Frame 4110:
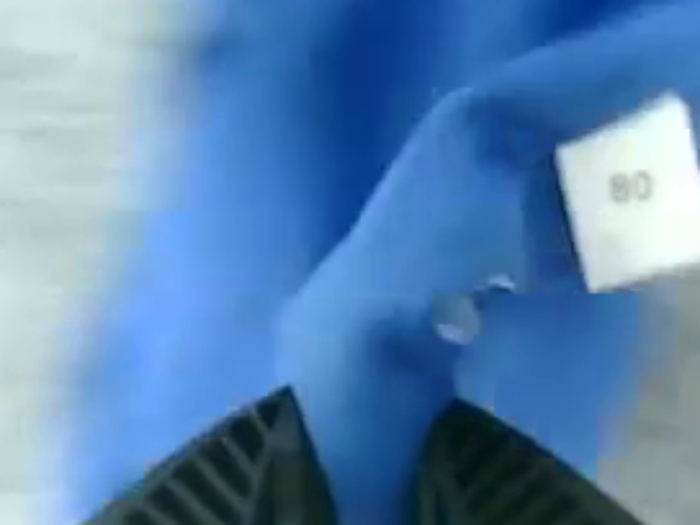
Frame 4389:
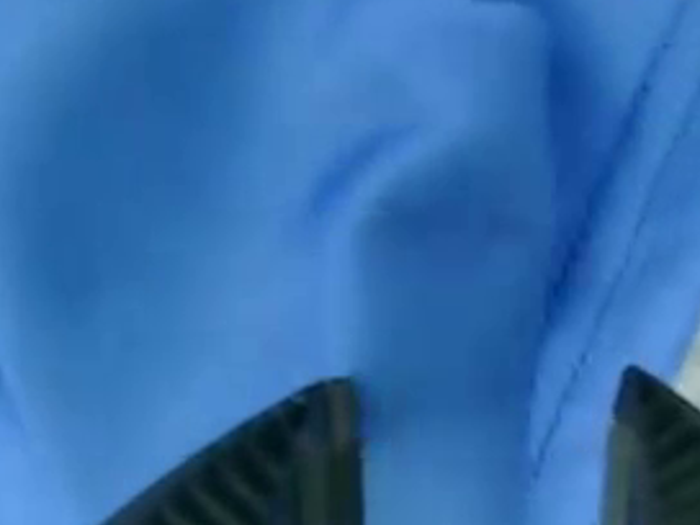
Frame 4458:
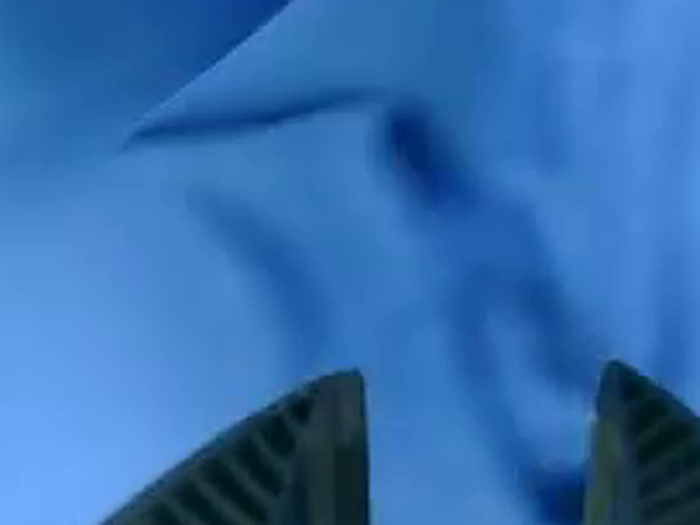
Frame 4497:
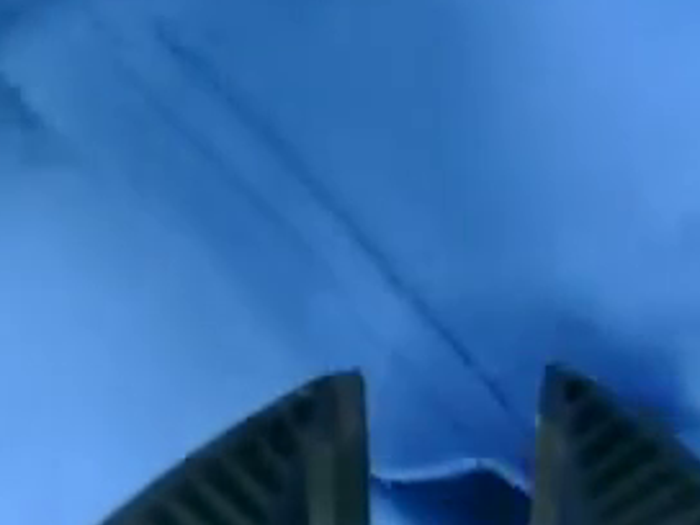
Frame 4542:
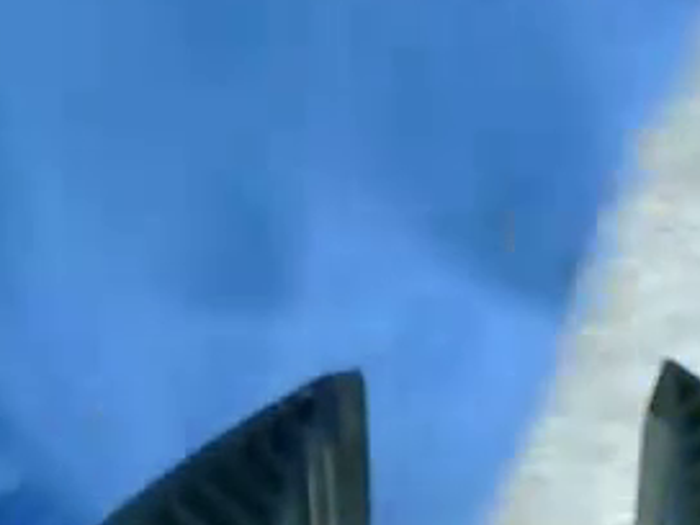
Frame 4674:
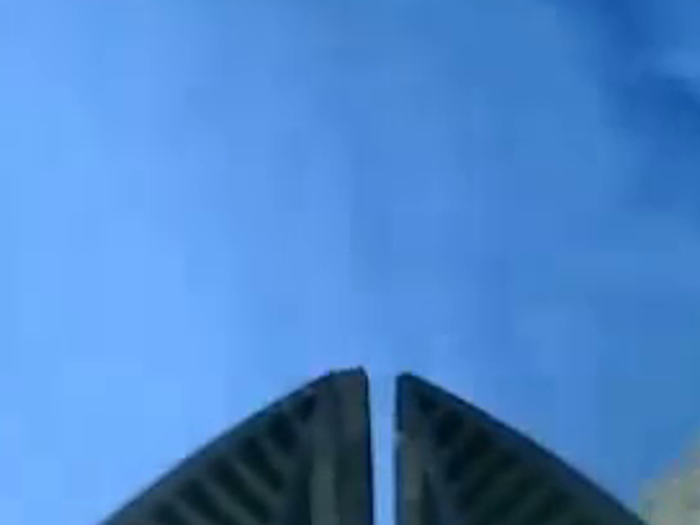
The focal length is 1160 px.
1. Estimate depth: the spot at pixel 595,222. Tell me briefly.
Looks like 19 cm.
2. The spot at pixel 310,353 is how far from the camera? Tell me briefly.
Around 21 cm.
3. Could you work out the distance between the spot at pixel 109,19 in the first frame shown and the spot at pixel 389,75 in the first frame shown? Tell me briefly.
I'd say 6 cm.
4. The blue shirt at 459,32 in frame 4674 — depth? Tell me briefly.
The blue shirt at 459,32 in frame 4674 sits about 18 cm away.
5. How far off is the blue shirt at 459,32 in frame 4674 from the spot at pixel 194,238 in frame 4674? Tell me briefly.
Roughly 6 cm in a straight line.
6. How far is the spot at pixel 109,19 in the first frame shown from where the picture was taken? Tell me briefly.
Approximately 23 cm.
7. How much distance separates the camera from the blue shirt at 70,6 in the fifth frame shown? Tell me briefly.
About 12 cm.
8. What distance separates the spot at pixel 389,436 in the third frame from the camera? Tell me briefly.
The depth is 21 cm.
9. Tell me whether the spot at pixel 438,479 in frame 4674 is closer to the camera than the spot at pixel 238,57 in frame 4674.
Yes.
